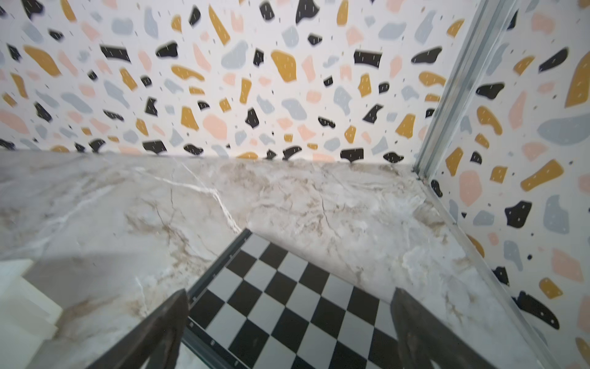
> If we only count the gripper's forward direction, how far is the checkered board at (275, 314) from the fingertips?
About 65 millimeters.
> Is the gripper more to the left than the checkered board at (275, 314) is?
no
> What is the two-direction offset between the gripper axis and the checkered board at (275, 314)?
Left 16 millimeters and down 109 millimeters.
